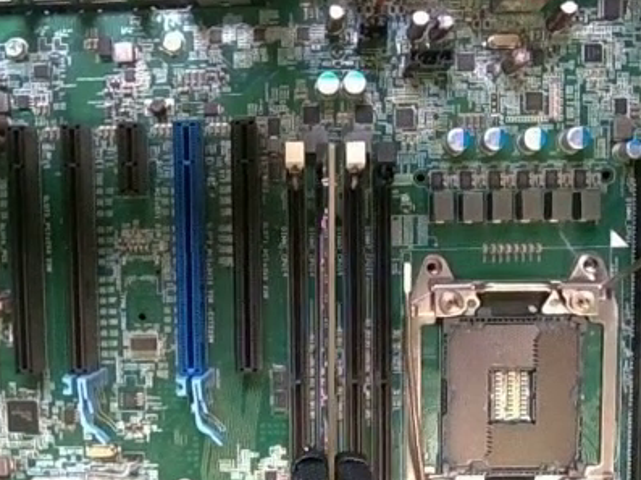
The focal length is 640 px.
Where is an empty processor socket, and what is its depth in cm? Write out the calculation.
Position in the image: (511, 377)
Endpoints: (511, 320), (511, 475)
Size in pixels = 475 − 320 = 155 px
Physical size ≈ 5.7 cm
Depth = focal length × physical size / size in pixels = 640 × 5.7 / 155 = 23.5 cm
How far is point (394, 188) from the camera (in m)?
0.230
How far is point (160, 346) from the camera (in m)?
0.238
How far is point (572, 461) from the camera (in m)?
0.231
